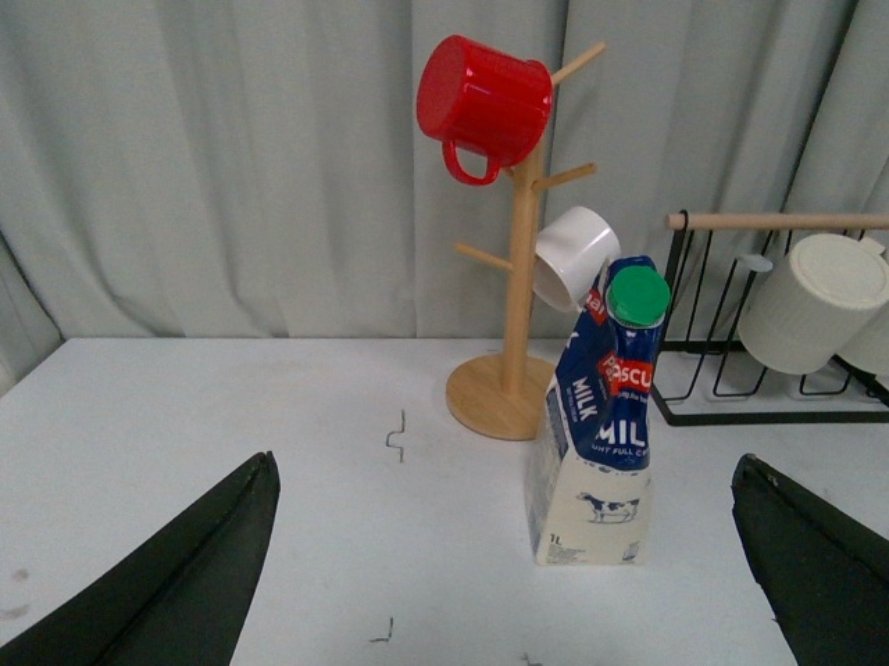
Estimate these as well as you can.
With fake shallow focus locked on the nearest part of the scene, which of the wooden mug tree or the cup would look crisper? the cup
If a gripper meant to grasp the rightmost of the wooden mug tree or the white mug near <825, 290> in the image slipped onto the other one, which did it end up grasping? the wooden mug tree
From the camera's view, to sweep the white mug away from the gripper, do you sweep to the left? no
Measured horizontally, which side edge of the photo is a longer distance from the milk carton near <588, 486>: left or right? left
